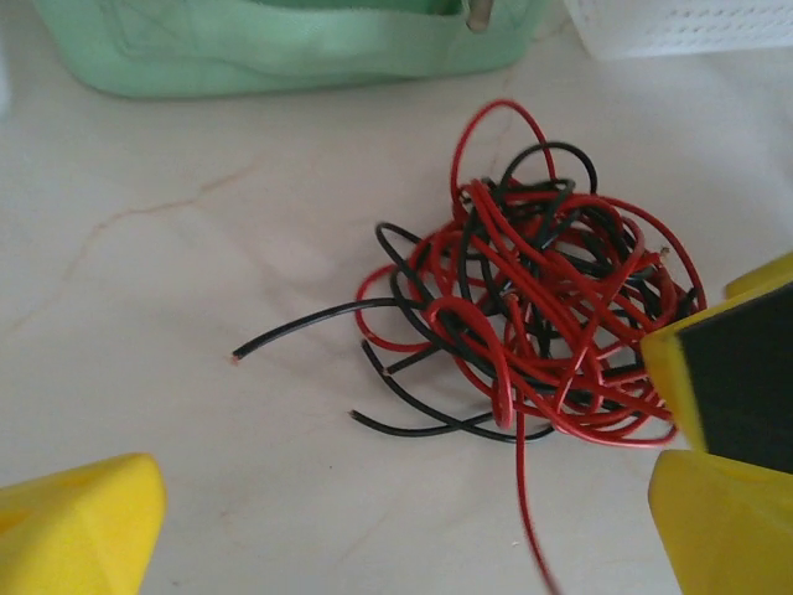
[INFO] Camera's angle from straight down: 23°
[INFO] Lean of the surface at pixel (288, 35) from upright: 8°
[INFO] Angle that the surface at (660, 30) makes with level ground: 72°
